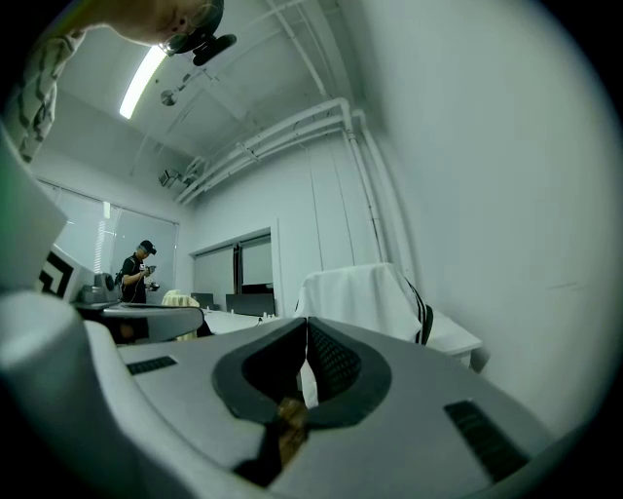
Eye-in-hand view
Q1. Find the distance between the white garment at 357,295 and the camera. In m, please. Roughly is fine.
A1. That's 0.4 m.

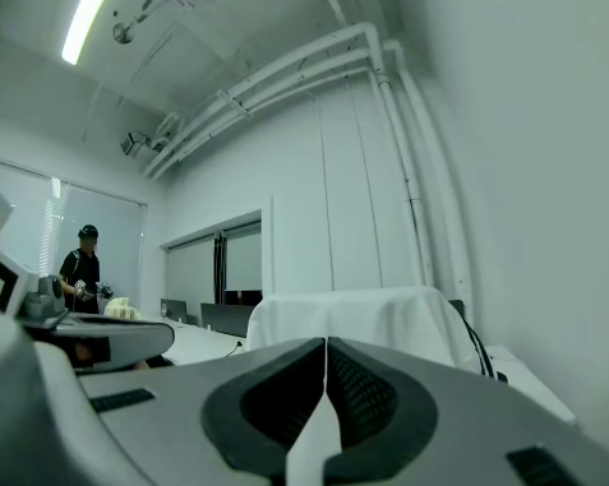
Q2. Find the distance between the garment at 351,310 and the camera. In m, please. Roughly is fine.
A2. That's 0.2 m.

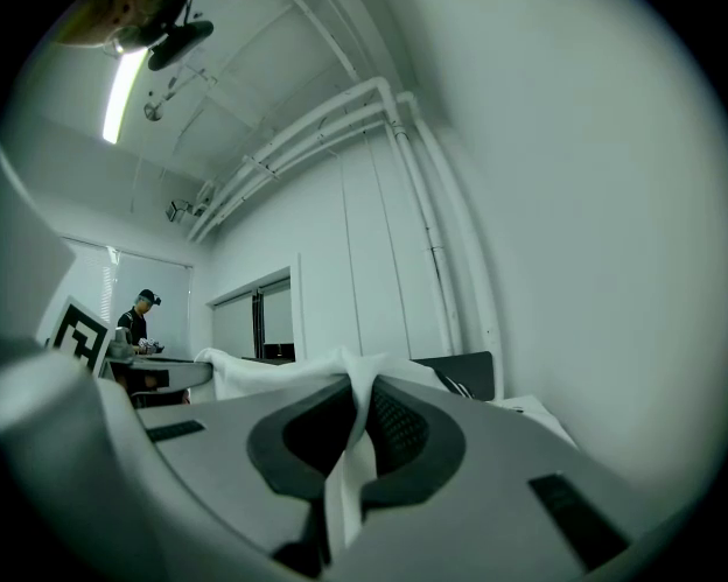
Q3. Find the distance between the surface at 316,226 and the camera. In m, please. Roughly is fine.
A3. That's 1.4 m.

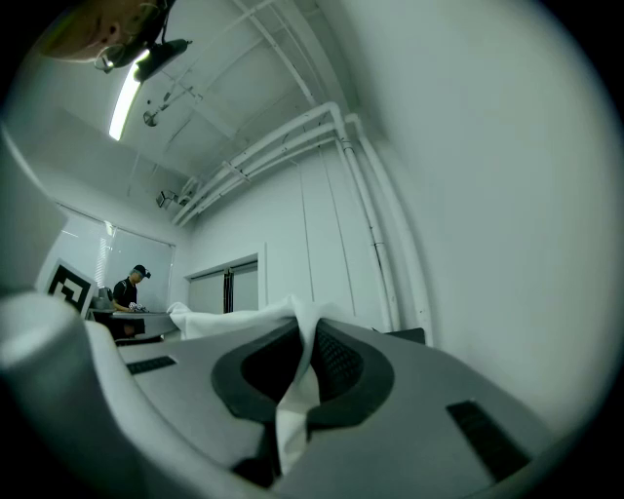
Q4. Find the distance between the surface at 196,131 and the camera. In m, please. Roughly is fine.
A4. That's 1.5 m.

